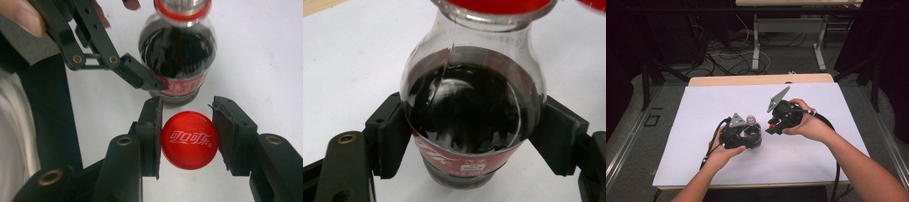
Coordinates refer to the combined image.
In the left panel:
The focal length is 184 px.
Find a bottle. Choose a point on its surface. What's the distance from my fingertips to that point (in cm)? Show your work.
Where the fingertips would meet: pixel (185, 111), depth: about 11.2 cm
Bottle: pixel (176, 46), depth: about 11.9 cm
Forward = object depth - fingertip depth = 11.9 - 11.2 = 0.7 cm
Right of the fingertips: about -0.6 cm
Down from the fingertips: about -4.2 cm
Distance = sqrt(forward^2 + right^2 + down^2) = sqrt(0.7^2 + (-0.6)^2 + (-4.2)^2) = 4.3 cm
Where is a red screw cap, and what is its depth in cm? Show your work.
Position in the image: (188, 140)
Edge pixels: (190, 111), (190, 169)
Size in pixels = 169 - 111 = 58 px
Actual size: about 2.5 cm
Distance from the camera = focal length * actual size / size in pixels = 184 * 2.5 / 58 = 7.9 cm
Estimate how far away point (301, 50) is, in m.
0.29
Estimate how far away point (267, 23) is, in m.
0.30
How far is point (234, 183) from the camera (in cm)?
23.7
